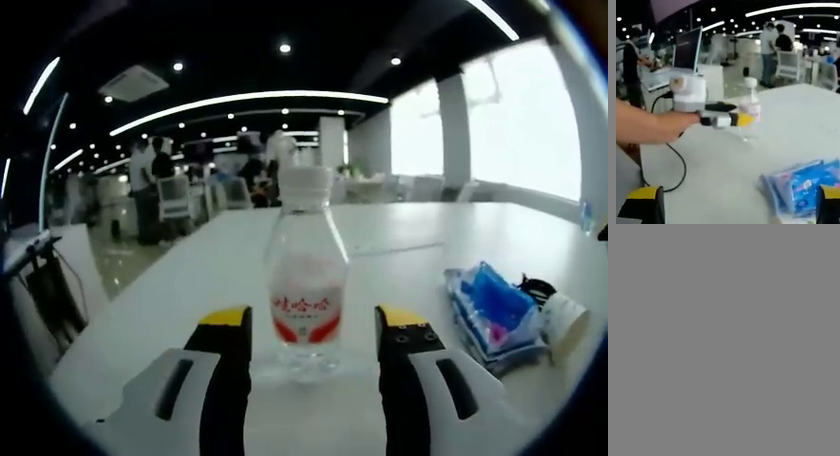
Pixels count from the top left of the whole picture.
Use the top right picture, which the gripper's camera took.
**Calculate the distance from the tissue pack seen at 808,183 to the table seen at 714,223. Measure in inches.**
7.2 inches

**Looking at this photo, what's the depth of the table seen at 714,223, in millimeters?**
197 millimeters

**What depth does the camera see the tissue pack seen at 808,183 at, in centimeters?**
21.7 centimeters

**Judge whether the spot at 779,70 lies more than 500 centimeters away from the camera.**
no

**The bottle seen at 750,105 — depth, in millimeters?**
375 millimeters

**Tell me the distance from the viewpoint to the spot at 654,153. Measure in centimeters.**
38.0 centimeters

